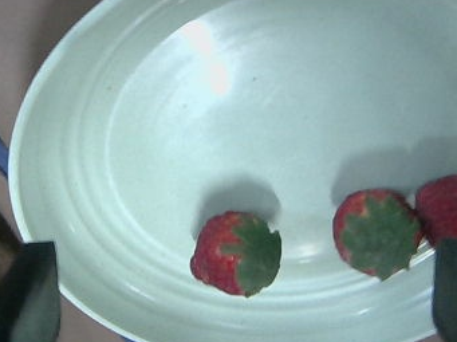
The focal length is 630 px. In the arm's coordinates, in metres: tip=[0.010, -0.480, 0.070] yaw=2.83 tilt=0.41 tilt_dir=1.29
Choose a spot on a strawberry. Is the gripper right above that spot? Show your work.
Strawberry: pixel (237, 251)
Where the gripper would land: (232, 105)
Error right in the picture: about 0.001 m
Error up in the picture: about -0.059 m
Picture right, in the arm's axes = (cos(yaw), sin(yaw)) = (cos(2.83), sin(2.83)) = (-0.952, 0.307)
Picture up, in the arm's axes = (-sin(yaw), cos(yaw)) = (-0.307, -0.952)
Move = error right * picture right + error up * picture up = 0.001 * (-0.952, 0.307) + (-0.059) * (-0.307, -0.952) = (0.017, 0.056) m
Goal = tip + move = (0.010, -0.480) + (0.017, 0.056) = (0.027, -0.424) m
Length of the move = sqrt(0.017^2 + 0.056^2) = 0.059 m
Lined up (within 0.02 m)? 0.059 >= 0.02, so no
